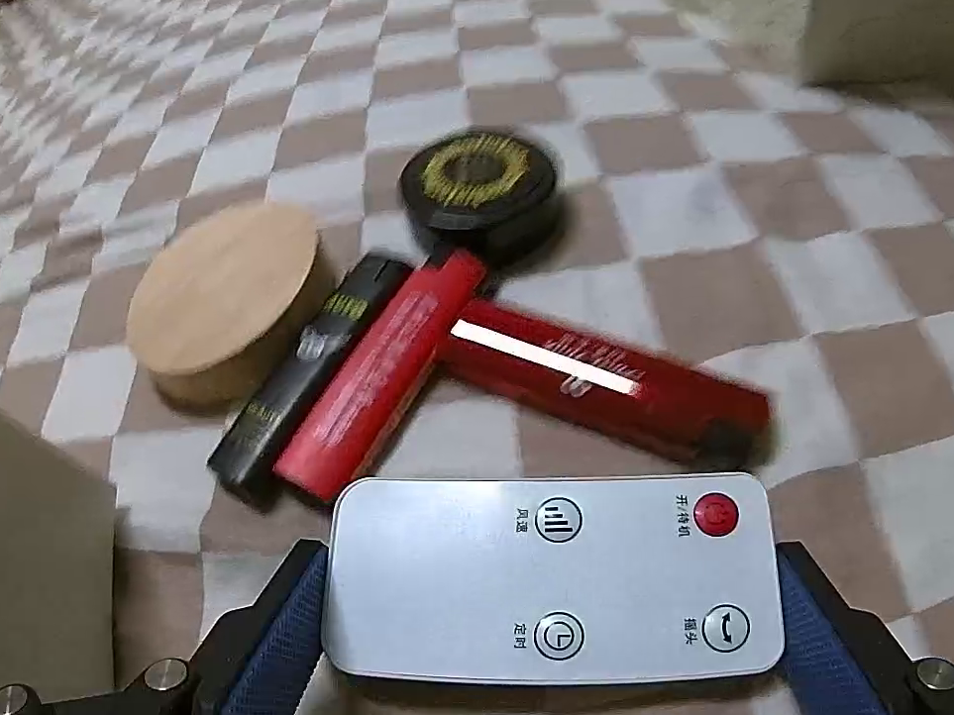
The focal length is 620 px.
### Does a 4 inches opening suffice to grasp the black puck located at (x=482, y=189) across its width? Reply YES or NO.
YES

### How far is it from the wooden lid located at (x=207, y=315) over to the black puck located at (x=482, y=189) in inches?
Approximately 3.3 inches.

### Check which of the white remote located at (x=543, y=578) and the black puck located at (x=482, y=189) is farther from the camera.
The farther one is the black puck.

